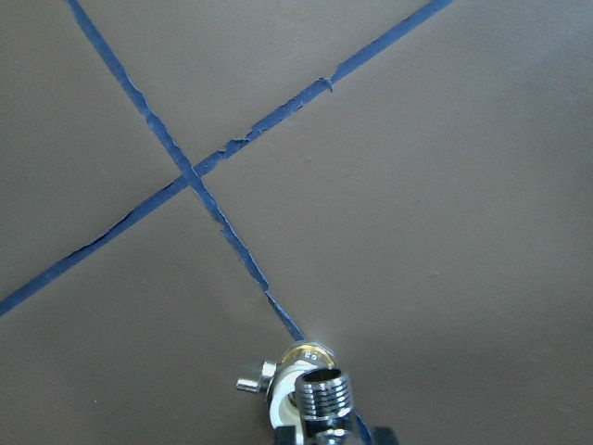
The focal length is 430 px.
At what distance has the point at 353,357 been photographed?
314mm

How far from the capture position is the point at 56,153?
0.335 meters

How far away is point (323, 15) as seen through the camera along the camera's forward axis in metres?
0.330

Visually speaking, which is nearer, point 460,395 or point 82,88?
point 460,395

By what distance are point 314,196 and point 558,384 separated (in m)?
0.221

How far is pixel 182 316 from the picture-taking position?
1.059 ft

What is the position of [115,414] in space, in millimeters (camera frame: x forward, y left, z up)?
(321, 137, -145)

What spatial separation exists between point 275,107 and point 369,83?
73 millimetres

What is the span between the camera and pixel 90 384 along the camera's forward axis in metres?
0.323

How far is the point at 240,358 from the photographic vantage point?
1.045ft

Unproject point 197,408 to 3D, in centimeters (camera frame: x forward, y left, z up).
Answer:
(31.8, 7.4, -13.9)

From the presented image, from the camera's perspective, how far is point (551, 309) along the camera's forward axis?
0.309 m

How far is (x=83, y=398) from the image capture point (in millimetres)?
323

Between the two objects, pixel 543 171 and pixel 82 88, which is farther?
pixel 82 88

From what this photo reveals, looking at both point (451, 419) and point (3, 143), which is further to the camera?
point (3, 143)

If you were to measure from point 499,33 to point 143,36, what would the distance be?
0.899ft

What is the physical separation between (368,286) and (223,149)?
15.0 centimetres

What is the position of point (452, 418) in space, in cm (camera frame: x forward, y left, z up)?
(30.8, -11.2, -14.2)

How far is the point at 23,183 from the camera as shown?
33.5 centimetres

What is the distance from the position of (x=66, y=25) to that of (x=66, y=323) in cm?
23.4

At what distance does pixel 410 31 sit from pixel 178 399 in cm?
32.8
